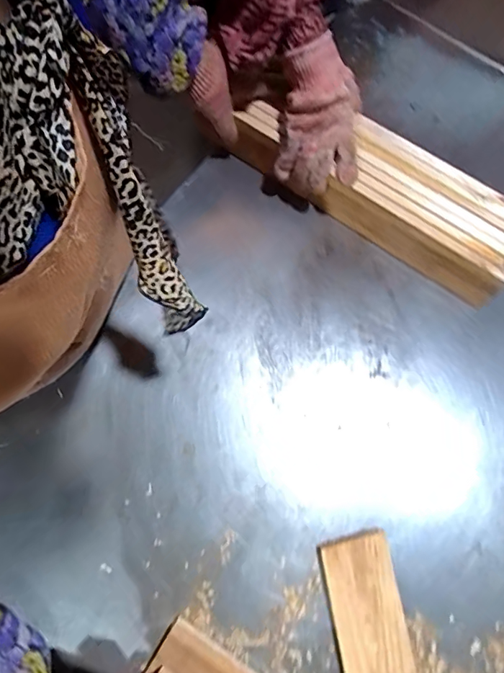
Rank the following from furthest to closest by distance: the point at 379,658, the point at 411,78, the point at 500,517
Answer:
the point at 411,78, the point at 500,517, the point at 379,658

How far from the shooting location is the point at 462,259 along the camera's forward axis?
21.54 inches

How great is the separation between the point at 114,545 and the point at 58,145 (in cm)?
47.8

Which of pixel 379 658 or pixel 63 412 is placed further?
pixel 63 412

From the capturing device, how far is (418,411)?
1.908 ft

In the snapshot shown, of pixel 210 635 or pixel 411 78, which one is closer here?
pixel 210 635

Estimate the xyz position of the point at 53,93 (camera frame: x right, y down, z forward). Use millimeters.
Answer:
(-95, -116, 214)

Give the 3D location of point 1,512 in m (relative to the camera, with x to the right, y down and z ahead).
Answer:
(-0.300, 0.212, 0.543)

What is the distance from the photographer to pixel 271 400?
59.3 cm

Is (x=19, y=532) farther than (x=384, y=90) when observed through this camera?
No

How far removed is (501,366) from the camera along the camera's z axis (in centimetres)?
59.9

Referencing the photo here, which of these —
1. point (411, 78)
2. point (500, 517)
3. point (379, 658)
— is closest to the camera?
point (379, 658)

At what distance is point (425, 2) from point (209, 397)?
32.68 inches

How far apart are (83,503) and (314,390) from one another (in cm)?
32.0

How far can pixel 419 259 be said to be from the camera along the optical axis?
597 millimetres

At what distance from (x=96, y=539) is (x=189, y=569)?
0.383ft

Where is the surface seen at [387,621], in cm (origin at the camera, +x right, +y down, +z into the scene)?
(15.2, 31.8, 49.9)

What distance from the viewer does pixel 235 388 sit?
0.594 meters

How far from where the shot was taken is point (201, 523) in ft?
1.807

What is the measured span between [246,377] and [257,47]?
0.397 metres

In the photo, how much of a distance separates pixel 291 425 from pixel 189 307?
0.297 m

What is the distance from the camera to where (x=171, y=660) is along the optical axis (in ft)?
1.622

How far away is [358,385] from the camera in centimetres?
59.0
